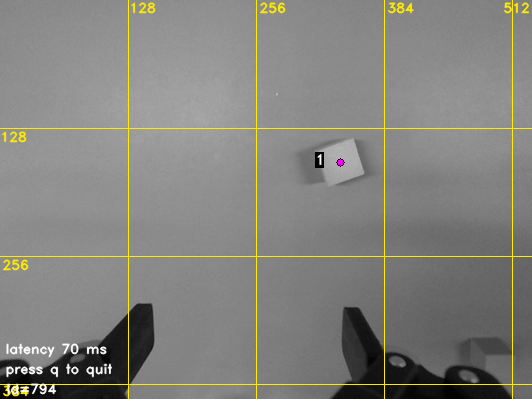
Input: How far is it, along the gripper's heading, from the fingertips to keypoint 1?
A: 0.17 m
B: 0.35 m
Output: B
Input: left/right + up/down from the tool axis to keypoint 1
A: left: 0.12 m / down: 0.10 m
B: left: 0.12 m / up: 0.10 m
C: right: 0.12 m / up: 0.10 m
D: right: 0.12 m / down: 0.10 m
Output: C
